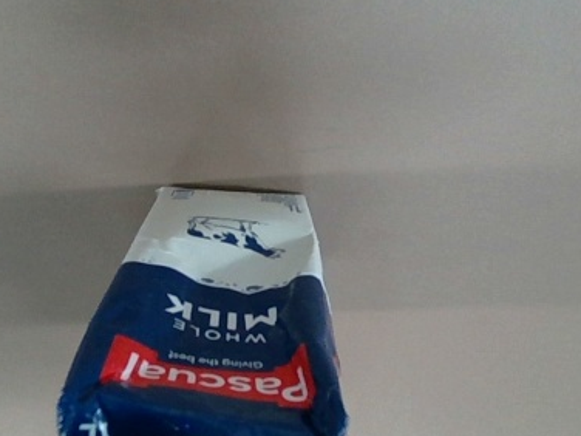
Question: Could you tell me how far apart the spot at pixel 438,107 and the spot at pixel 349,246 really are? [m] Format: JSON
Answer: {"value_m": 0.082}

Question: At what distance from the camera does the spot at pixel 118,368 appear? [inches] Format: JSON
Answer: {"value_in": 5.3}

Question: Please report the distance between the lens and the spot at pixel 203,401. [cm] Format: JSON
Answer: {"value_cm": 13.1}

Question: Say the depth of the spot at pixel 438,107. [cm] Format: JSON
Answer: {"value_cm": 28.8}

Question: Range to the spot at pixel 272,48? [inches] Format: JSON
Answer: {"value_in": 10.8}

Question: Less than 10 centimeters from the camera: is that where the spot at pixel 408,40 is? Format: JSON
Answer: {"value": false}

